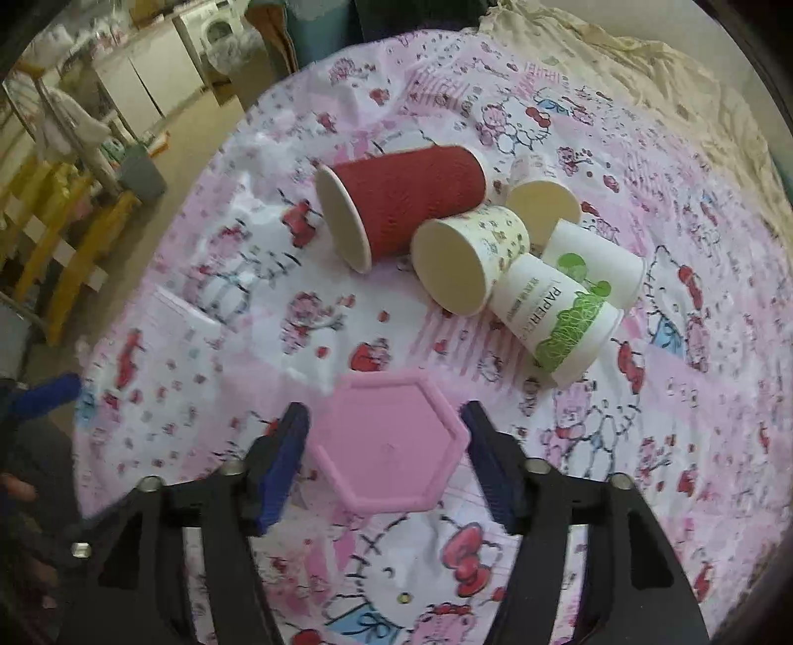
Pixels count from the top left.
<question>Relative to the pink hexagonal cup seen at (389, 442), is the patterned cup seen at (461, 256) up or down in the image?</question>
<answer>up</answer>
<question>Is the patterned cup seen at (461, 256) too wide to grasp if the fingers open to 10 cm?</question>
<answer>no</answer>
<question>The pink hexagonal cup seen at (389, 442) stays put while the patterned cup seen at (461, 256) is moved to it. Is that move closer to the camera or farther from the camera?</question>
<answer>closer</answer>
<question>Is the pink hexagonal cup seen at (389, 442) down or up from the red ribbed paper cup seen at (375, 202), going by the image?</question>
<answer>down</answer>
<question>Quick one: is the pink hexagonal cup seen at (389, 442) farther from the lens than the red ribbed paper cup seen at (375, 202), or closer?</question>
<answer>closer</answer>
